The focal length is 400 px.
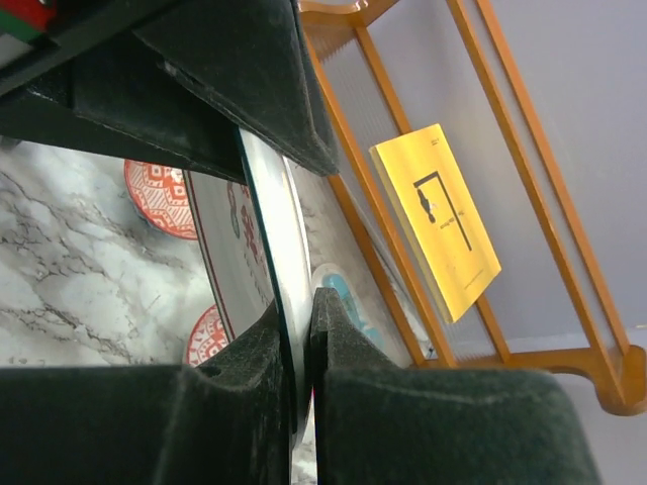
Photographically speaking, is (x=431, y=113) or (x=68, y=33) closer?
(x=68, y=33)

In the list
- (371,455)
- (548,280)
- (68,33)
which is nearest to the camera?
(371,455)

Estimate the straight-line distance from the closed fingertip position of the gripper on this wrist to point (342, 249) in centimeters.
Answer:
44.7

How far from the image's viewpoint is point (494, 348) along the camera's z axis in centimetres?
53.0

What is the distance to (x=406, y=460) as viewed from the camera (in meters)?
0.030

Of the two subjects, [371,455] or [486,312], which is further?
[486,312]

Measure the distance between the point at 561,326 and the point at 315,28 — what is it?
1.757 ft

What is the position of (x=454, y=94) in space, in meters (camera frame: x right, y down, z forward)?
(0.161, -0.187, 0.494)

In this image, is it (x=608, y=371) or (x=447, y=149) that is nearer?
(x=608, y=371)

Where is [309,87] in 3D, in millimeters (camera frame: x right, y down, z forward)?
(-4, -39, 98)

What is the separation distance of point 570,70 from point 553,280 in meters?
0.276

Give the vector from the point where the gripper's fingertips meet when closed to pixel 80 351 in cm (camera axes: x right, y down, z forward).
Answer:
(-20.1, 7.2, 18.4)

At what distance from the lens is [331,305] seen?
0.121m

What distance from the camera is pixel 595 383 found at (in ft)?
1.309

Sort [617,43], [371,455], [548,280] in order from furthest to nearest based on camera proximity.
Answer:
[548,280] → [617,43] → [371,455]

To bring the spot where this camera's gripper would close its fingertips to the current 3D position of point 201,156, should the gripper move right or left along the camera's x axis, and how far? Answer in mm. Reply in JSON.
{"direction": "left", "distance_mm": 24}

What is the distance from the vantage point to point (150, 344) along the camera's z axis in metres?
0.373

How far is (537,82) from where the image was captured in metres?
0.450

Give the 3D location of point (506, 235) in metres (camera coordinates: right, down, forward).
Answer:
(0.254, -0.012, 0.555)

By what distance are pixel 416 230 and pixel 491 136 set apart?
6.74 inches

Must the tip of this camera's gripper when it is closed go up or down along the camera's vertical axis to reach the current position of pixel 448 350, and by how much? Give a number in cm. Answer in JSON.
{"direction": "down", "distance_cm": 9.8}

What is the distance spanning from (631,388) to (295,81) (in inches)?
18.13

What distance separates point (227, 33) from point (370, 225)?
22.11 inches

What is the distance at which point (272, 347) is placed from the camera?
0.089m

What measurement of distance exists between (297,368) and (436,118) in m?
0.493

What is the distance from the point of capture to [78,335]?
0.335m

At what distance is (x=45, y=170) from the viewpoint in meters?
0.350
